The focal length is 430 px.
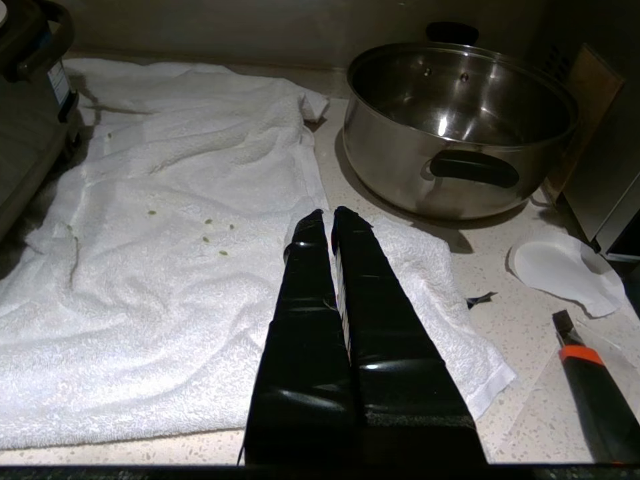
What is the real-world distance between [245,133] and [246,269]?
23.0cm

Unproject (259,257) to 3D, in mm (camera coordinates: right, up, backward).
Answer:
(-62, -18, -422)

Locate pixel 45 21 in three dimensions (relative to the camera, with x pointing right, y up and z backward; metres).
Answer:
(-0.275, 0.218, -0.412)

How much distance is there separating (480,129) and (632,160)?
0.19 meters

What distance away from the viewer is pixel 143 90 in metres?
0.62

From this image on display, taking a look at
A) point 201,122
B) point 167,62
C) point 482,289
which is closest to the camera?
point 482,289

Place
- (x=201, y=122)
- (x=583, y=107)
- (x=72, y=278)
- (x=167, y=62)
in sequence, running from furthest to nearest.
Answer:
(x=167, y=62)
(x=201, y=122)
(x=583, y=107)
(x=72, y=278)

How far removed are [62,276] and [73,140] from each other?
206 mm

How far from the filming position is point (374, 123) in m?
0.45

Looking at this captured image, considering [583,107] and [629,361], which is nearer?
[629,361]

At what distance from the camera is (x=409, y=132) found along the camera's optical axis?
42.1 centimetres

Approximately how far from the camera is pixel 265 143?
0.56 m

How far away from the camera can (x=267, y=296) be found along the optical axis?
38.6 centimetres

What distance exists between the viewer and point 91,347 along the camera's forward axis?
335mm

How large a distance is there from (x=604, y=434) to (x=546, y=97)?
37.8 centimetres

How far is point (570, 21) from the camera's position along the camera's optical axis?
1.792ft

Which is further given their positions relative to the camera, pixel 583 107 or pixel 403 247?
pixel 583 107

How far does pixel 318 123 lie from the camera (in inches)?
24.85

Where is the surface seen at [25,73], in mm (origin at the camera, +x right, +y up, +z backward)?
(-265, 149, -369)

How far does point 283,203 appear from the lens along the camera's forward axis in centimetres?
48.7

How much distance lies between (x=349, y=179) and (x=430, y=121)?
0.15 m

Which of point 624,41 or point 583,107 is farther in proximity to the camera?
point 583,107

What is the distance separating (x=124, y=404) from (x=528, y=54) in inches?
27.63
